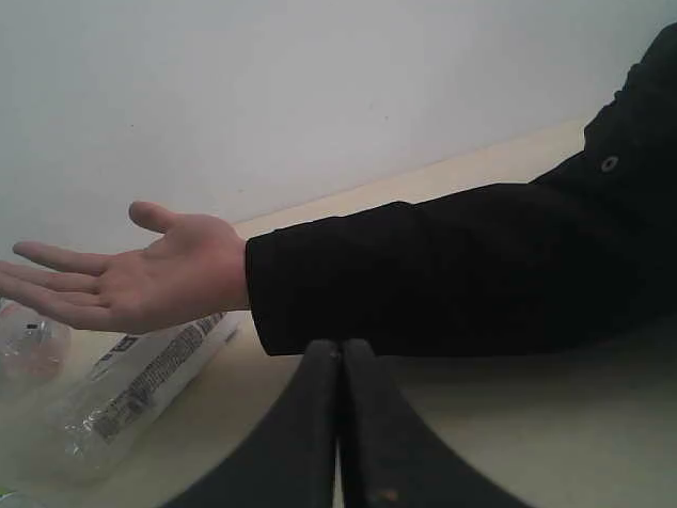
(1) What's the distance from my viewpoint to the surface at <594, 403> in centimeters? No need to be exact. Reply in plain English.
Solution: Around 33 centimetres.
(2) What's the distance from my viewpoint to the surface at <321, 386> in centimeters? No need to be exact. Reply in plain English.
Solution: Around 9 centimetres.
(3) What's the distance from my viewpoint to the surface at <147, 422> in centimeters? No need to be exact. Reply in plain English.
Solution: Around 40 centimetres.
(4) What's the distance from my viewpoint to the surface at <205, 453> in centimeters? No need to be exact. Reply in plain English.
Solution: Around 38 centimetres.
(5) What's the distance from my viewpoint to the surface at <368, 413> in centimeters? No need to be exact. Reply in plain English.
Solution: Around 9 centimetres.
